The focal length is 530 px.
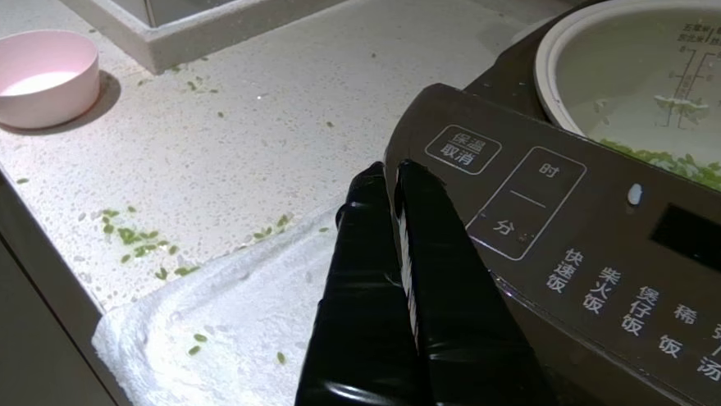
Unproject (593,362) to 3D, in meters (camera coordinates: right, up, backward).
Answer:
(0.058, -0.040, -0.131)

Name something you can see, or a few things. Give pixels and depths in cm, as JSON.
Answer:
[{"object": "pink bowl", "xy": [34, 75], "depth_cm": 53.2}, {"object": "rice cooker", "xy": [651, 275], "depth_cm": 14.4}, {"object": "white towel", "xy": [225, 332], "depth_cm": 33.7}]

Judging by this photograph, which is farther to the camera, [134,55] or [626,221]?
[134,55]

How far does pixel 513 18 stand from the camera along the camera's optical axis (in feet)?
2.20

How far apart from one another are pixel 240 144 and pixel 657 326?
402 millimetres

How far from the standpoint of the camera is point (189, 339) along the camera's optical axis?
33.2cm

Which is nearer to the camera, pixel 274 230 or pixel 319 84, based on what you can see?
pixel 274 230

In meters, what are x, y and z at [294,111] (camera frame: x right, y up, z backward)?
(-0.065, 0.089, -0.519)

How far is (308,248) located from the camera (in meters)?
0.39

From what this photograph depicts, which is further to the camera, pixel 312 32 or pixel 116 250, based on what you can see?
pixel 312 32

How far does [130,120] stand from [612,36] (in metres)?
0.42

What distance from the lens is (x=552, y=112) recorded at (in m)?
0.24

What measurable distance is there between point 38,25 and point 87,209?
0.34m

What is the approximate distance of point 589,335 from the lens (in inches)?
5.27

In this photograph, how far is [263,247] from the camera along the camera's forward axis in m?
0.39

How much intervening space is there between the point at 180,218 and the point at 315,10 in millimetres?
371

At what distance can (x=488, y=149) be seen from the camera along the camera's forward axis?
0.18m

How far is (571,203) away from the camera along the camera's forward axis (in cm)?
16.3
